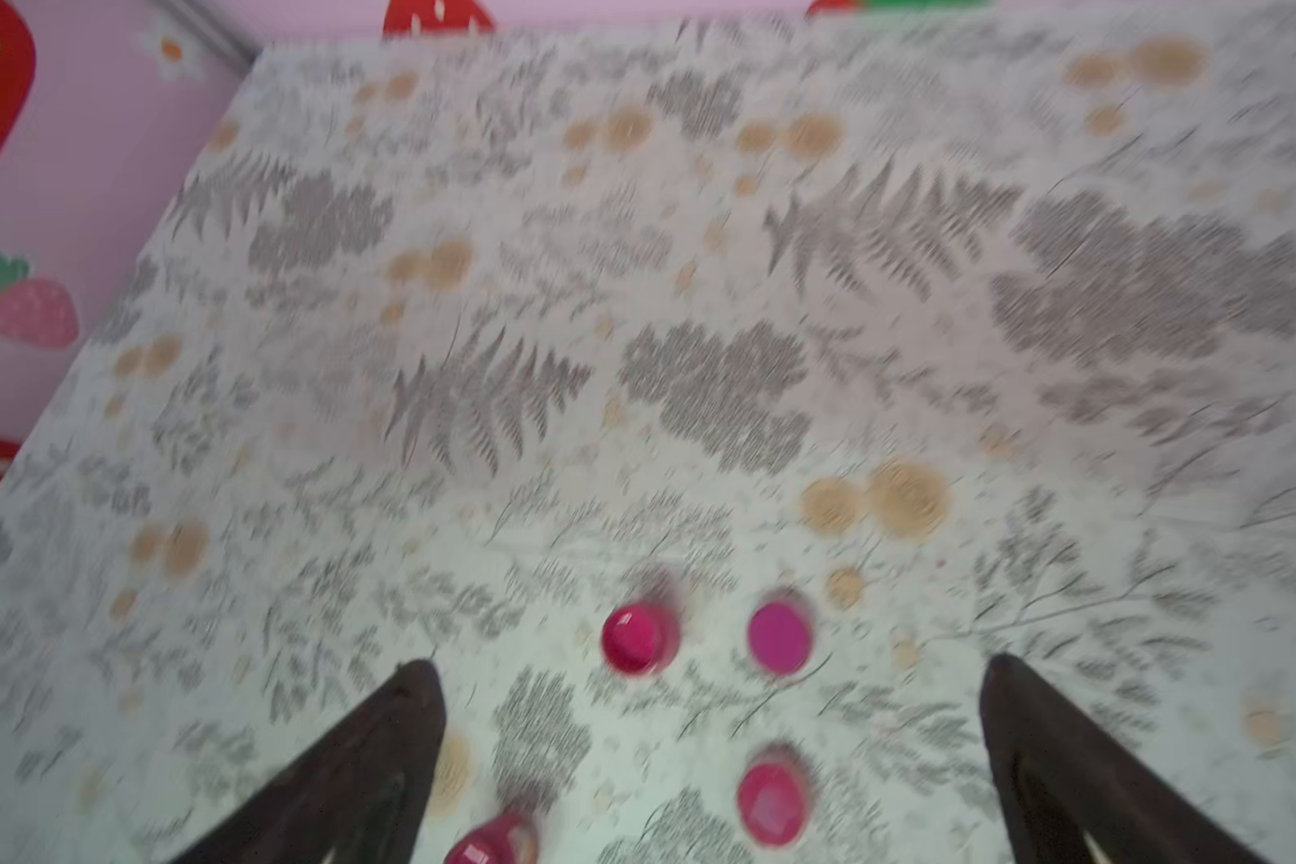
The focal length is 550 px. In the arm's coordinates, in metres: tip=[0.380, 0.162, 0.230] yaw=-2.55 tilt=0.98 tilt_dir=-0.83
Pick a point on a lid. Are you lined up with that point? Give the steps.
Lid: pixel (779, 638)
Going straight down, the gripper lands at: (799, 700)
Gap right in the picture ≈ -0.008 m
Gap up in the picture ≈ 0.026 m
Picture right, in the arm's axes = (cos(yaw), sin(yaw)) = (cos(-2.55), sin(-2.55)) = (-0.830, -0.558)
Picture up, in the arm's axes = (-sin(yaw), cos(yaw)) = (0.558, -0.830)
Move = gap right * picture right + gap up * picture up = -0.008 * (-0.830, -0.558) + 0.026 * (0.558, -0.830) = (0.021, -0.017) m
Goal = tip + move = (0.380, 0.162) + (0.021, -0.017) = (0.401, 0.145) m
Distance to move = sqrt(0.021^2 + (-0.017)^2) = 0.027 m
Lined up (within 0.02 m)? 0.027 >= 0.02, so no
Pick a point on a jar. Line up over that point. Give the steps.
Jar: pixel (636, 638)
Going straight down, the gripper lands at: (799, 700)
Gap right in the picture ≈ -0.082 m
Gap up in the picture ≈ 0.025 m
Picture right, in the arm's axes = (cos(yaw), sin(yaw)) = (cos(-2.55), sin(-2.55)) = (-0.830, -0.558)
Picture up, in the arm's axes = (-sin(yaw), cos(yaw)) = (0.558, -0.830)
Move = gap right * picture right + gap up * picture up = -0.082 * (-0.830, -0.558) + 0.025 * (0.558, -0.830) = (0.082, 0.025) m
Goal = tip + move = (0.380, 0.162) + (0.082, 0.025) = (0.462, 0.187) m
Distance to move = sqrt(0.082^2 + 0.025^2) = 0.086 m
Lined up already (within 0.02 m)? 0.086 >= 0.02, so no
